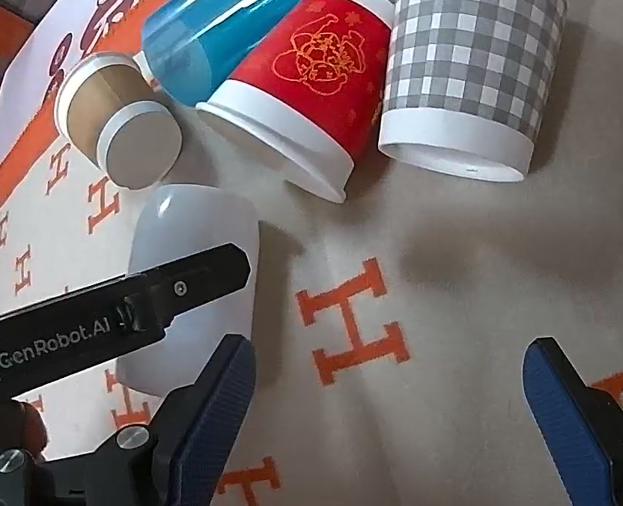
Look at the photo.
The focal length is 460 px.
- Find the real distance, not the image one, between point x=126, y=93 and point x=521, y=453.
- 0.292 meters
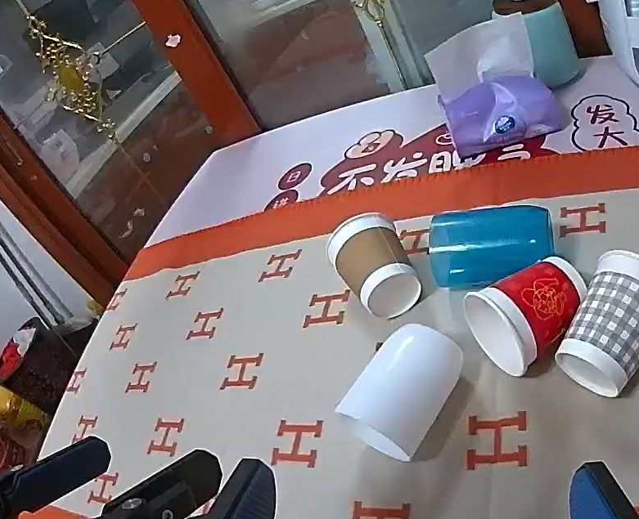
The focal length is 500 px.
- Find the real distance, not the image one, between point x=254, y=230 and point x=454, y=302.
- 0.365 meters
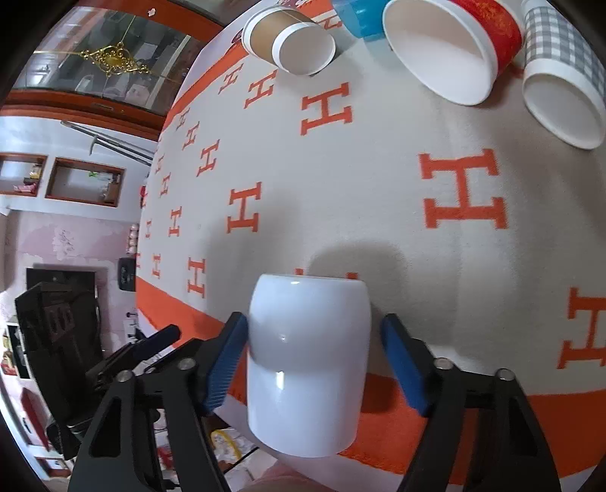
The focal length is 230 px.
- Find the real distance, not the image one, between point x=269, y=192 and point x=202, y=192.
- 0.132 meters
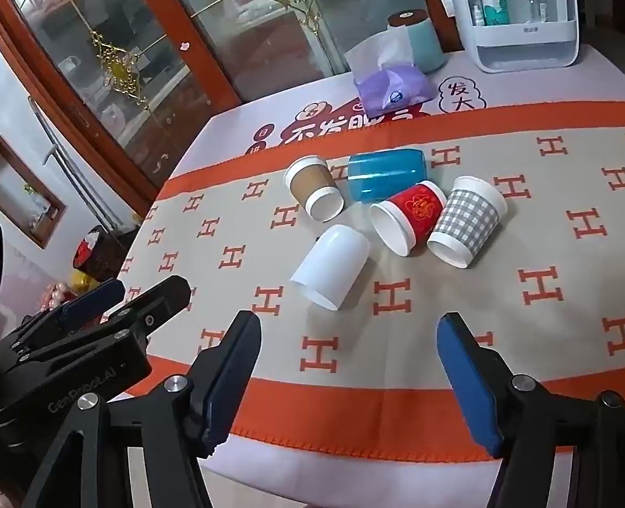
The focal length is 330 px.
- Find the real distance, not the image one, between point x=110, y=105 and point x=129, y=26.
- 0.478 meters
